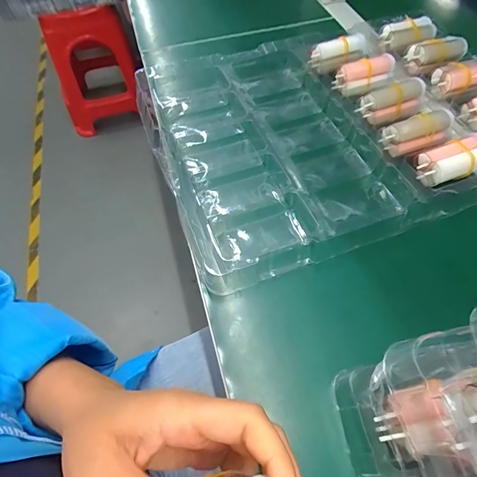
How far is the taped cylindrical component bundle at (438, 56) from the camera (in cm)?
39.5
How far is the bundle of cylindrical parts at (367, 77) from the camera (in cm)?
37.4
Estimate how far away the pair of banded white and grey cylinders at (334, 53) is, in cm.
39.6
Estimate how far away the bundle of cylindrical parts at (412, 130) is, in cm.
32.5
